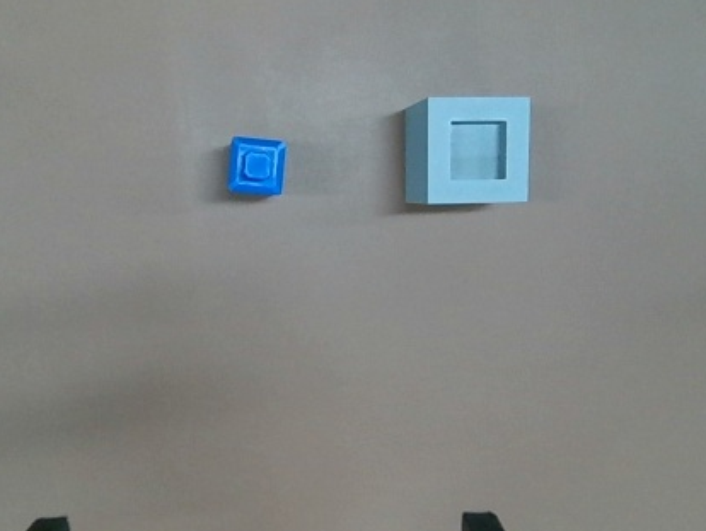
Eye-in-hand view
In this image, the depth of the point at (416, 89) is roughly 64 cm.
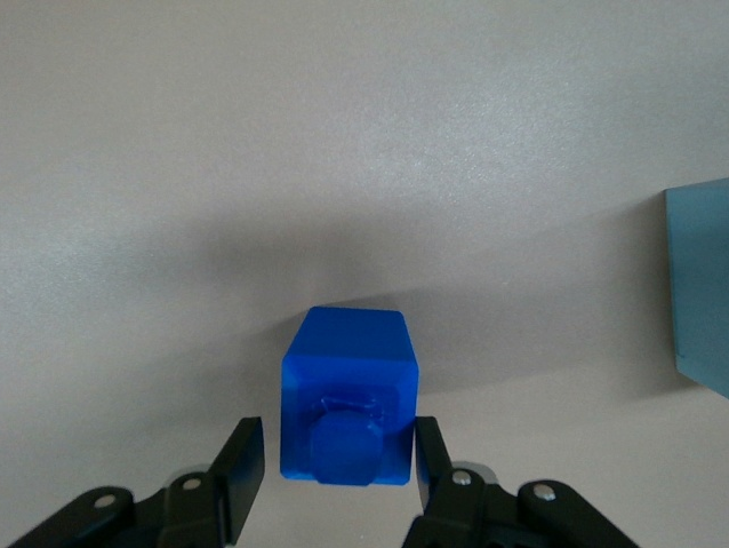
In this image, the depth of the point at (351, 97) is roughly 20 cm.
